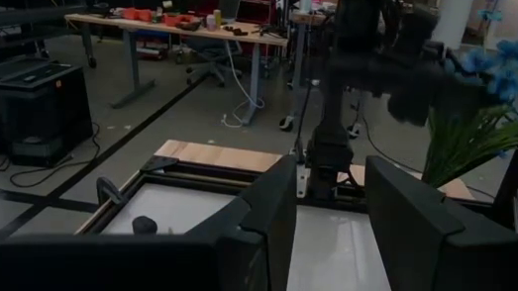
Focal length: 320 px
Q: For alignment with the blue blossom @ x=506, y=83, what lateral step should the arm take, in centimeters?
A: Right: 21.5cm
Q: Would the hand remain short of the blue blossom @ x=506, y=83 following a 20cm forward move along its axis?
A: Yes
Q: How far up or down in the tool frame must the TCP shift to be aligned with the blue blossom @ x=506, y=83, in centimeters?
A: Down: 3.2cm
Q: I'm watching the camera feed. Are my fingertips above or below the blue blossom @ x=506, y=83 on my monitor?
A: Below
